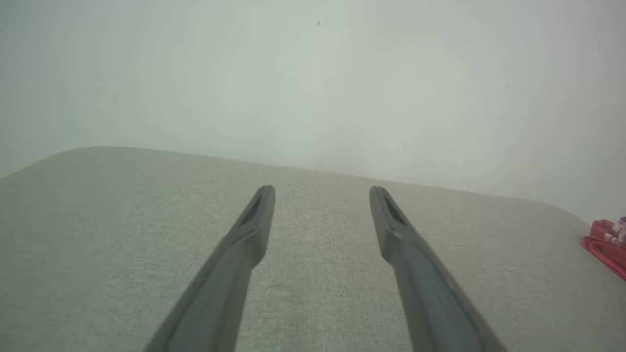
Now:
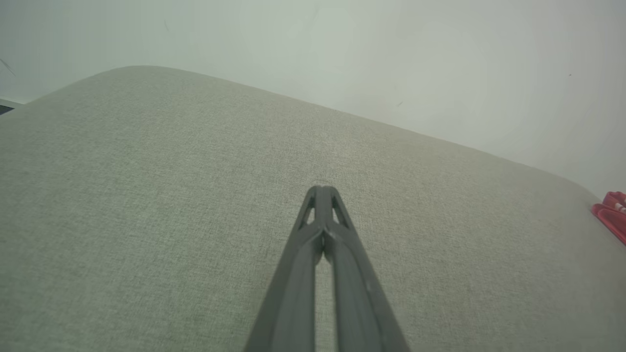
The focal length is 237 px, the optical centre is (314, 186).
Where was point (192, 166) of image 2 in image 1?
[111, 296]
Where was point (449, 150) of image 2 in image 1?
[424, 202]
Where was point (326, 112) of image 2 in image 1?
[287, 179]
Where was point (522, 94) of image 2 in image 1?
[485, 126]
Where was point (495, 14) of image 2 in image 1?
[444, 57]
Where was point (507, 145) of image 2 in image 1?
[481, 175]
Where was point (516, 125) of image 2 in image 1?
[485, 156]
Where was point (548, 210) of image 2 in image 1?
[540, 259]
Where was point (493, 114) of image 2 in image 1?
[461, 148]
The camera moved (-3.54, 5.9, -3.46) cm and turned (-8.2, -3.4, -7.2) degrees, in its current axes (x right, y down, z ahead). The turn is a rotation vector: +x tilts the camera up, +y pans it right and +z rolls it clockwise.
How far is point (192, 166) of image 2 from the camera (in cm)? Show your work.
In image 1: (111, 296)
Lens distortion: too large to triangulate
Depth by eye: about 22.6 cm
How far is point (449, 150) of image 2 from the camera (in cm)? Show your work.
In image 1: (424, 202)
Lens distortion: small
Corrected for the turn = (424, 202) rotated by (8.2, 3.4, 7.2) degrees = (440, 183)
Shift in y = 183 - 150 = 33 px
Pixels from centre = 183 - 186 = -3 px
Depth = (focal length * move down - pixels from centre * move ahead) / shift = (237 * 5.9 - (-3) * (-3.46)) / 33 = (1398.3 - 10.38) / 33 = 1387.92 / 33 = 42.1 cm
